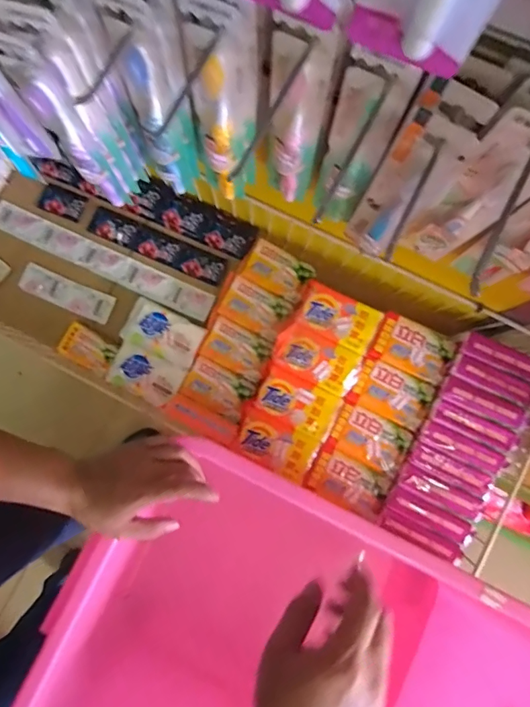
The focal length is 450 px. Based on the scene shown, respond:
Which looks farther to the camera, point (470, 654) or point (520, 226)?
point (470, 654)

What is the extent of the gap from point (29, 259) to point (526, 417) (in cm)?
79.3

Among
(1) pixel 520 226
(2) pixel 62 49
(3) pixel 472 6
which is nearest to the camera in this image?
(3) pixel 472 6

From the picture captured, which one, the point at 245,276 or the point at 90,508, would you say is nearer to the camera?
the point at 90,508

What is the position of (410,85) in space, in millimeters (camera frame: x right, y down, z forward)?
(95, -178, 295)

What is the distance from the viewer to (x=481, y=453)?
2.131ft

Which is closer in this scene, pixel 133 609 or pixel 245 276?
pixel 245 276

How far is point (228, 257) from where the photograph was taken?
0.720 metres

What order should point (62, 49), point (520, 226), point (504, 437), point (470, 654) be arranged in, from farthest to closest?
point (470, 654) → point (504, 437) → point (520, 226) → point (62, 49)

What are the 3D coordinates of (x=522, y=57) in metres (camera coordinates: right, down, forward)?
(0.158, -0.184, 0.280)

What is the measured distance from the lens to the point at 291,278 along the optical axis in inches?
27.15

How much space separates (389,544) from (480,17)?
478mm

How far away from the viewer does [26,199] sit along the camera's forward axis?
2.409ft

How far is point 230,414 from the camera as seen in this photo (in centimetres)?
68.1

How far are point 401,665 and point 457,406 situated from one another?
458mm

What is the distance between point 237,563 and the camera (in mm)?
849

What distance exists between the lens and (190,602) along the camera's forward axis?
806 millimetres

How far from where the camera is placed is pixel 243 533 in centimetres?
87.7

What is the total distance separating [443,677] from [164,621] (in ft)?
1.501

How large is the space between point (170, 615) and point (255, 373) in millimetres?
462

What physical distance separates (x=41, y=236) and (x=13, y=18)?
0.490m

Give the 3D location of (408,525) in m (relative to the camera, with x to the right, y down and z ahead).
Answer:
(0.195, 0.235, 0.646)

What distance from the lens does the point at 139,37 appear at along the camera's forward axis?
30.4 centimetres
